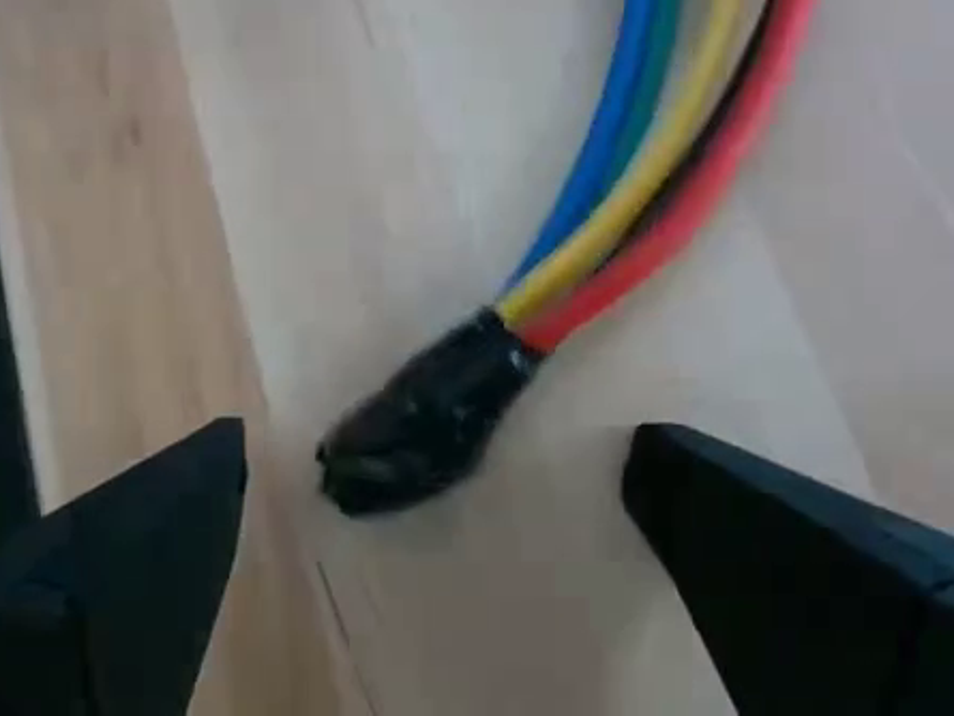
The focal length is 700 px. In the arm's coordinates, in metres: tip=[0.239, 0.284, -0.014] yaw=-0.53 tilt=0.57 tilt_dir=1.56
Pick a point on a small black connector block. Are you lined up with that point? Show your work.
Small black connector block: at (399, 449)
Spot straight below the gripper: (452, 451)
Error right in the image ≈ -0.006 m
Error up in the image ≈ 0.001 m
Image right, in the arm's axes = (cos(yaw), sin(yaw)) = (cos(-0.53), sin(-0.53)) = (0.863, -0.506)
Image up, in the arm's axes = (-sin(yaw), cos(yaw)) = (0.506, 0.863)
Move = error right × image right + error up × image up = -0.006 × (0.863, -0.506) + 0.001 × (0.506, 0.863) = (-0.005, 0.004) m
New position = tip + move = (0.239, 0.284) + (-0.005, 0.004) = (0.234, 0.288) m
Length of the move = √((-0.005)² + 0.004²) = 0.006 m
Lined up (within 0.02 m)? 0.006 < 0.02, so yes
